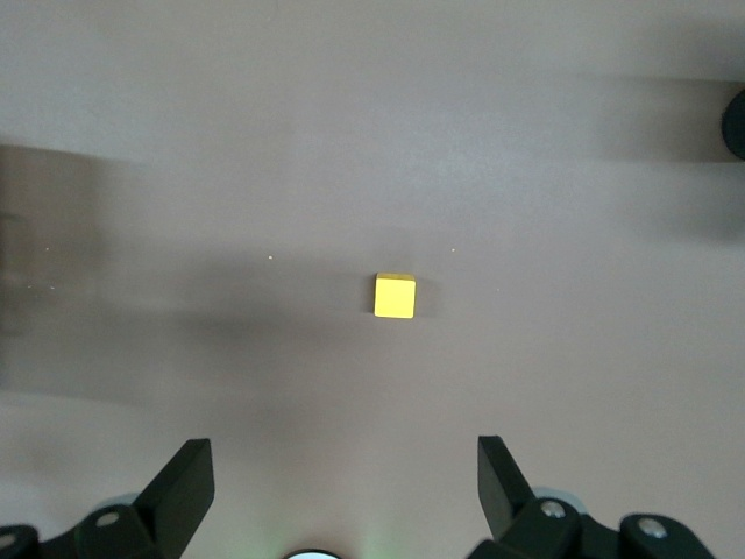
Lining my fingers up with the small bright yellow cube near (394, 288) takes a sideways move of 1.5 inches right.
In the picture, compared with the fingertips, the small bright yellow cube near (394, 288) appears higher.
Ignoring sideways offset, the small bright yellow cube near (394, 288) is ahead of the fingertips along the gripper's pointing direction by 15.8 inches.
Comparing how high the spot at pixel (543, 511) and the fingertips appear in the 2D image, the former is lower.
